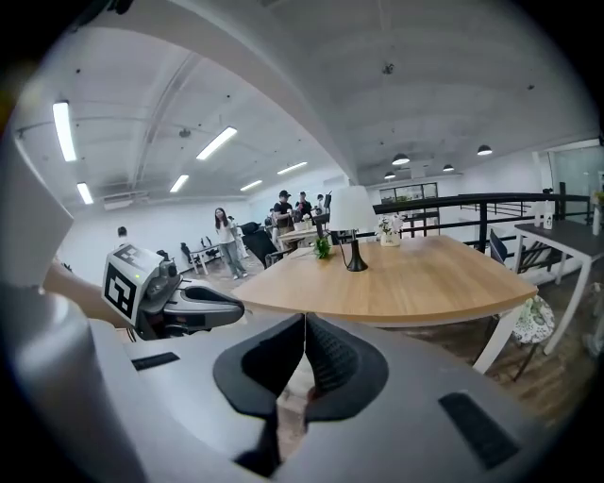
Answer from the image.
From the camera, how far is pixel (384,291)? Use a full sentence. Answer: Looking through the camera, pixel (384,291) is about 43.4 cm away.
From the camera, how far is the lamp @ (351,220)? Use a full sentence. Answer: Looking through the camera, the lamp @ (351,220) is about 54.3 cm away.
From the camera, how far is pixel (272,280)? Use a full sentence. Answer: Looking through the camera, pixel (272,280) is about 73.7 cm away.
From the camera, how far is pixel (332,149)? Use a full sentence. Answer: Looking through the camera, pixel (332,149) is about 246.9 cm away.
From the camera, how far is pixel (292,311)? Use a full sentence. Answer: Looking through the camera, pixel (292,311) is about 46.3 cm away.
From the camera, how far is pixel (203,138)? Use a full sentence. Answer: Looking through the camera, pixel (203,138) is about 286.2 cm away.
